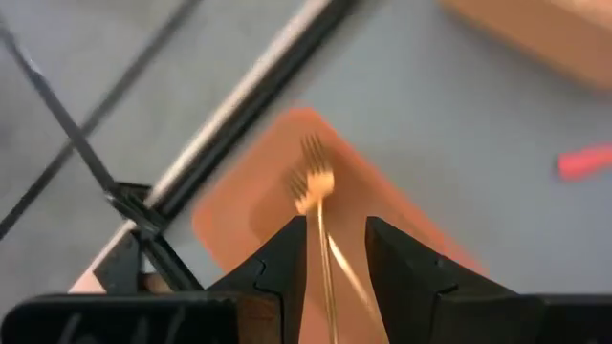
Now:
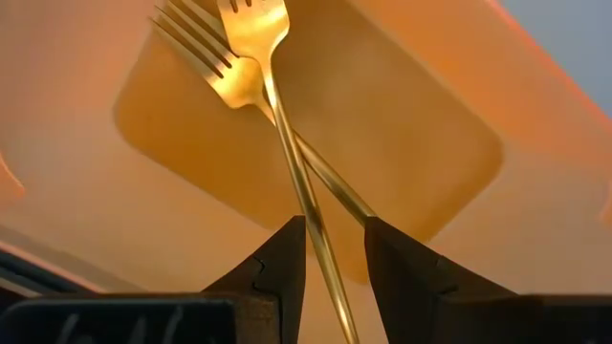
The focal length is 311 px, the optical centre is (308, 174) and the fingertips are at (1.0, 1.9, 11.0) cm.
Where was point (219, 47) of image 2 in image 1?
[303, 188]
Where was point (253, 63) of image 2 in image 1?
[314, 197]
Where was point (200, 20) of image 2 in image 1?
[298, 178]
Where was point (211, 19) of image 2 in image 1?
[303, 178]
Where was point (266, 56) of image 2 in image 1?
[320, 195]
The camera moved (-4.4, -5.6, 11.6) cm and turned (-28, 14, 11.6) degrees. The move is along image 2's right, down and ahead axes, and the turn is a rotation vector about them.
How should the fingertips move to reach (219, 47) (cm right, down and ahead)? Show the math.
In image 1: (303, 188)
Lens distortion: small, but the point shifts too little to triangulate reliably
Depth ~ 12.1 cm
Right of the camera = (x - centre x) * depth / focal length = (219 - 308) * 12.1 / 311 = -3.5 cm
Down from the camera = (y - centre y) * depth / focal length = (47 - 174) * 12.1 / 311 = -4.9 cm
Offset = (right, down, depth) - fingertips = (-3.5, -4.9, 12.1) - (1.0, 1.9, 11.0) = (-4.5, -6.8, 1.1) cm
Would the fingertips close on that exact spot? no
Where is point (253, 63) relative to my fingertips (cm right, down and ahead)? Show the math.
In image 1: (314, 197)
Lens distortion: small
With the camera's turn undone = (314, 197) rotated by (28, -14, -11.6) degrees = (221, 42)
Shift in x = 221 - 253 = -32 px
Pixels from centre = 221 - 308 = -87 px
Depth = (focal length * move right - pixels from centre * move ahead) / shift = (311 * (-4.4) - (-87) * 11.6) / (-32) = (-1368.4 - (-1009.2)) / (-32) = -359.2 / (-32) = 11.2 cm
Right of the camera = (x - centre x) * depth / focal length = (253 - 308) * 11.2 / 311 = -2.0 cm
Down from the camera = (y - centre y) * depth / focal length = (63 - 174) * 11.2 / 311 = -4.0 cm
Offset = (right, down, depth) - fingertips = (-2.0, -4.0, 11.2) - (1.0, 1.9, 11.0) = (-3.0, -5.9, 0.2) cm
Would the fingertips close on that exact spot? no
